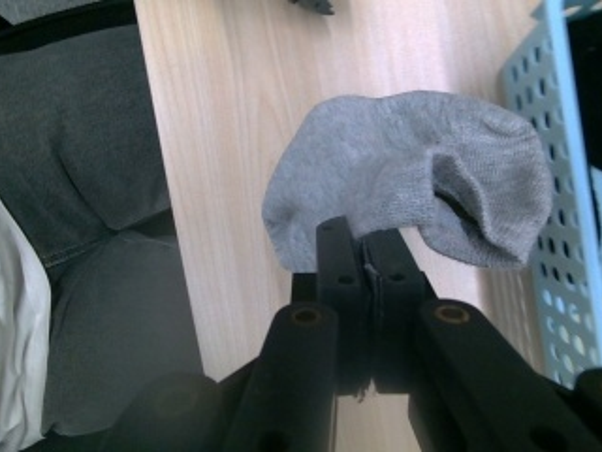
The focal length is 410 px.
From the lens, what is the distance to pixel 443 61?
0.780ft

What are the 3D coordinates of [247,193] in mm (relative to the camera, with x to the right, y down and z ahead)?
(-34, -21, 261)

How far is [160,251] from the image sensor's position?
41.0 cm

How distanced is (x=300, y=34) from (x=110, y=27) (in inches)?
10.90

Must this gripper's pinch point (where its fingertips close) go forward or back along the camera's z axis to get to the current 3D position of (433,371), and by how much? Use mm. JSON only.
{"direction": "back", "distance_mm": 48}

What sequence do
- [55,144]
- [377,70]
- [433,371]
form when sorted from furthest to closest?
1. [55,144]
2. [377,70]
3. [433,371]

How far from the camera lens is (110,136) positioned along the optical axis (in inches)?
14.33

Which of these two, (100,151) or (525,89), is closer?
(525,89)

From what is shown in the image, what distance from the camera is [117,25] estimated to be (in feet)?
1.39

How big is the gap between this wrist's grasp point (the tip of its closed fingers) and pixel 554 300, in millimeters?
153

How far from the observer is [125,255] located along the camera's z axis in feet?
1.32

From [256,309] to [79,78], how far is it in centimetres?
26.2

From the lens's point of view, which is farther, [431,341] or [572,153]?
[572,153]

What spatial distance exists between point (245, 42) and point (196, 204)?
4.18 inches

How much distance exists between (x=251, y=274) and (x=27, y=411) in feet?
0.89

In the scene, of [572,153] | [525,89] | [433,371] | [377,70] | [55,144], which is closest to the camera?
[433,371]

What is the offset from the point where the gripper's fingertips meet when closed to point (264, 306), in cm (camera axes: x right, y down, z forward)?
(-3.7, 4.5, 15.1)

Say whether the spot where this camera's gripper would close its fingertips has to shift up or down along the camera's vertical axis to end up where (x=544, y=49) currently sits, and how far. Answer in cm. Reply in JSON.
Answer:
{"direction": "up", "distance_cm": 8.1}

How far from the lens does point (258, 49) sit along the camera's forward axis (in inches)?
10.05

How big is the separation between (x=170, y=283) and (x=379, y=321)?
0.34 meters

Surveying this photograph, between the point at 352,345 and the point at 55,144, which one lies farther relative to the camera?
the point at 55,144

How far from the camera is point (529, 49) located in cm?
18.6

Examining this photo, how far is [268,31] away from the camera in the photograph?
0.832ft

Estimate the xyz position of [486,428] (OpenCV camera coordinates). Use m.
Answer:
(0.022, 0.024, 0.048)

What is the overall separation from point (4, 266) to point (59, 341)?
80 millimetres

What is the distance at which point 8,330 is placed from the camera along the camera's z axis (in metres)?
0.34

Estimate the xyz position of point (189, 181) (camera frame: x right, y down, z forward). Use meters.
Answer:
(-0.072, -0.028, 0.266)
